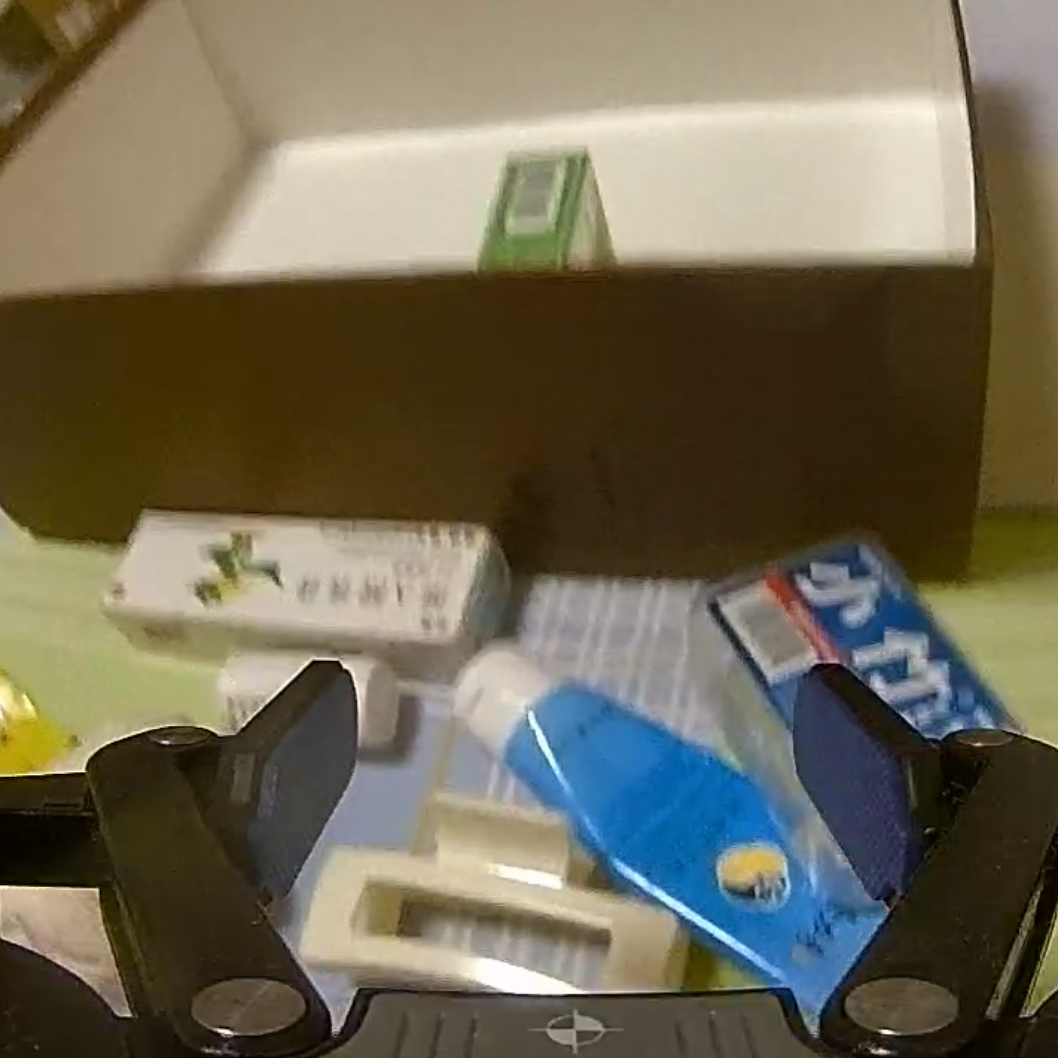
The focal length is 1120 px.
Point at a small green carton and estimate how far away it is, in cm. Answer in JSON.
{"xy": [546, 219], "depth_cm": 35.4}
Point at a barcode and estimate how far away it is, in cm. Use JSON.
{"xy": [762, 622], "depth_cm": 26.0}
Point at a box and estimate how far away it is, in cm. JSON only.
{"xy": [216, 286], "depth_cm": 26.4}
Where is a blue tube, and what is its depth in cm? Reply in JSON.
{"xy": [679, 823], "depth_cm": 25.5}
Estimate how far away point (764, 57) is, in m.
0.450
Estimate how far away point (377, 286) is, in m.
0.253
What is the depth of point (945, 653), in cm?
24.9
